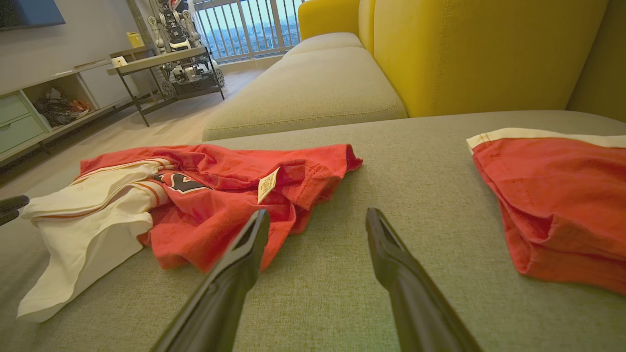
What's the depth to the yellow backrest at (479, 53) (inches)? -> ~17.2 inches
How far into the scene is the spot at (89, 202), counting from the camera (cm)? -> ~23.0 centimeters
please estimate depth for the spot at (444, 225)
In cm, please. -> ~19.4 centimeters
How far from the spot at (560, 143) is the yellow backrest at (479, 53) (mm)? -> ~345 millimeters
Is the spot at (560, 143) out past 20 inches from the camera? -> no
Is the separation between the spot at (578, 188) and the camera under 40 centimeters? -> yes
